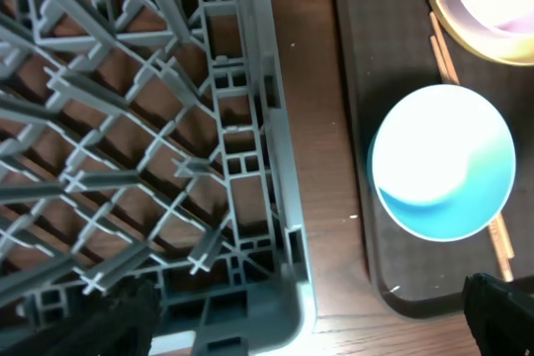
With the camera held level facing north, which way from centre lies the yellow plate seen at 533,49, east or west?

east

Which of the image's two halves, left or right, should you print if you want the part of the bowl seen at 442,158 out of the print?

left

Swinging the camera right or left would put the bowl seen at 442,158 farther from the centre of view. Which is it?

left

